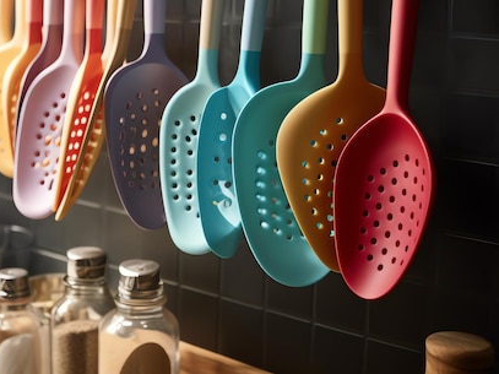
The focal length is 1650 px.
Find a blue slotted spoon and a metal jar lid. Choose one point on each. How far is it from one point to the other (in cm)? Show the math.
Blue slotted spoon: pixel (266, 123), depth ≈ 155.8 cm
Metal jar lid: pixel (140, 278), depth ≈ 158.0 cm
Offset across the image ≈ 19.1 cm
Depth offset = 158.0 - 155.8 = 2.2 cm
Straight-line distance = √(offset across the image² + depth offset²) = √(19.1² + 2.2²) = 19.2 cm
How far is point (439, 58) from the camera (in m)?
1.54
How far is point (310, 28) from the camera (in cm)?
153.0
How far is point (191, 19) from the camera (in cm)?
171.4
